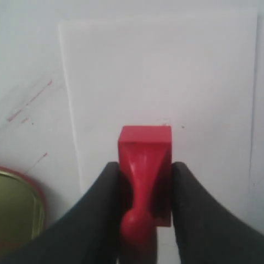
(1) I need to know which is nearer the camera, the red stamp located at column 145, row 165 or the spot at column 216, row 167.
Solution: red stamp located at column 145, row 165
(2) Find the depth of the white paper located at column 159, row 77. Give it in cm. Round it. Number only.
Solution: 15
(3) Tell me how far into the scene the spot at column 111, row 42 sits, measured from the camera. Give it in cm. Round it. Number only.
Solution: 15
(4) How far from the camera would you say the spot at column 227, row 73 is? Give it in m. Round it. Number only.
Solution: 0.15
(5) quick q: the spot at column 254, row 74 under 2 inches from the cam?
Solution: no
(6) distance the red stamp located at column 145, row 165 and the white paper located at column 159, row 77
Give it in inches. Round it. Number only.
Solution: 3
